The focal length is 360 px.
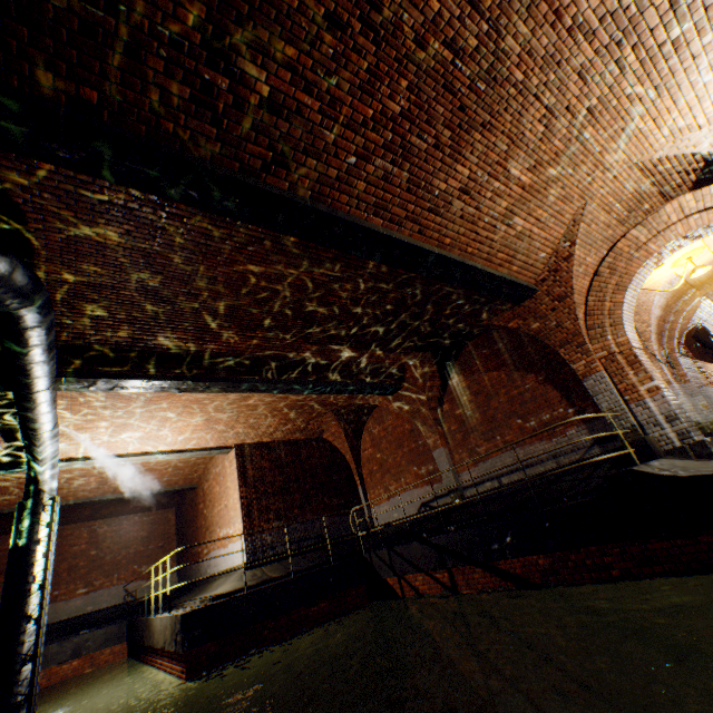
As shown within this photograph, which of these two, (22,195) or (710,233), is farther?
(710,233)

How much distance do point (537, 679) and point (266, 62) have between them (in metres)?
10.3

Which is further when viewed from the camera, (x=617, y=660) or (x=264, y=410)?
(x=264, y=410)

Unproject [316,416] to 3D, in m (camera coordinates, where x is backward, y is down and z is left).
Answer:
(-13.26, 2.22, 1.47)

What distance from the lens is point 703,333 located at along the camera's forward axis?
14078 mm

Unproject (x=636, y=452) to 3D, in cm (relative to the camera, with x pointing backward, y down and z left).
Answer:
(-699, 189, -549)

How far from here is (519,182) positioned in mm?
5812

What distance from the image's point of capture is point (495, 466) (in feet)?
32.8

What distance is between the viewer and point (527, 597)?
6.84 meters

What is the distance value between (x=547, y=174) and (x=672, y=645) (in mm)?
7354

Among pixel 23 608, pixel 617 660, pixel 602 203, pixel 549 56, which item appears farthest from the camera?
pixel 23 608

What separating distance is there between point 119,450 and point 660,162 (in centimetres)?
1442

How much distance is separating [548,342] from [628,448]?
2830 millimetres

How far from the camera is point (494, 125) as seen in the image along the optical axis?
4.85 m

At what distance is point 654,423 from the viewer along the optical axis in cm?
719

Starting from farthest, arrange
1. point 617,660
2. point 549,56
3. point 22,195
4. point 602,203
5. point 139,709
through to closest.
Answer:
point 139,709 > point 602,203 > point 617,660 > point 549,56 > point 22,195

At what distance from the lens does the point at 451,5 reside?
359 centimetres

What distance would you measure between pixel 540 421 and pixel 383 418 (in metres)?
6.05

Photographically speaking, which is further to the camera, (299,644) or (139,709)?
(139,709)

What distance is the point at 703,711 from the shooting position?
16.0 ft

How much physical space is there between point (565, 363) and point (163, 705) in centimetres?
1289

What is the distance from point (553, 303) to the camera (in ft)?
27.3

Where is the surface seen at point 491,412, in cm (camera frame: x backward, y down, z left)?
(-1019, 161, -387)
